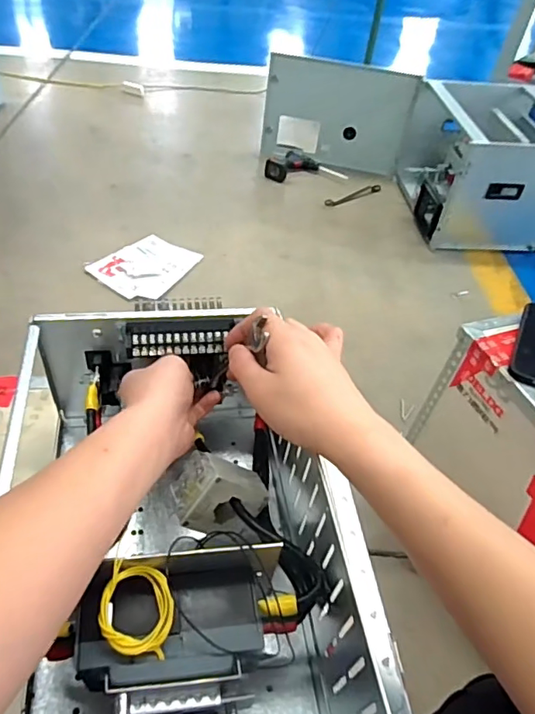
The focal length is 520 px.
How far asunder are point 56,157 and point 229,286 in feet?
3.598

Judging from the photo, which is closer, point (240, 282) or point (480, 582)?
point (480, 582)

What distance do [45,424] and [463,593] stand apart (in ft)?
1.573

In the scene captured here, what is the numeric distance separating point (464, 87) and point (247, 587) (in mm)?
2052

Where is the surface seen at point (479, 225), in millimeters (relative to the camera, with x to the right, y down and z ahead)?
(702, -438, 1799)

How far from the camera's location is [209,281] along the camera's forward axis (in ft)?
5.134

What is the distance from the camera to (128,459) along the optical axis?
0.363m

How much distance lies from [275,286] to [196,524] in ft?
3.732

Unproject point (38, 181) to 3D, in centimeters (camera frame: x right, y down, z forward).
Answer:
(-88.1, -67.3, 192.7)

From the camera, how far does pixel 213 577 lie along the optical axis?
378 millimetres

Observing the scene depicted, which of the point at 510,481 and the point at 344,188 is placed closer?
the point at 510,481

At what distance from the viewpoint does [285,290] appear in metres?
1.521

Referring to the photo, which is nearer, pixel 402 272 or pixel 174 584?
pixel 174 584

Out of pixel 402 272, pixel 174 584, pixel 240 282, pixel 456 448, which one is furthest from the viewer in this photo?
pixel 402 272

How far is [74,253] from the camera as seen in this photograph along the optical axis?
1.569 meters

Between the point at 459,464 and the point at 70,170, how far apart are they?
180.6cm

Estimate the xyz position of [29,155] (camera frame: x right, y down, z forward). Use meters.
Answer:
(-0.991, -0.836, 2.088)

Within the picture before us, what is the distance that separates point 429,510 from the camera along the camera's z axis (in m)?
0.358

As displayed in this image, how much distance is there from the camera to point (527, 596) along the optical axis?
0.330 m

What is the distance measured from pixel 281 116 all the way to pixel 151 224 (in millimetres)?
810

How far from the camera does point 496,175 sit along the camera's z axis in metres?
1.710

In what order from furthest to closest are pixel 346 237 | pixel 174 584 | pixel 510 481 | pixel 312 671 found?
pixel 346 237, pixel 510 481, pixel 312 671, pixel 174 584

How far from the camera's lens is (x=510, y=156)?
5.454 feet
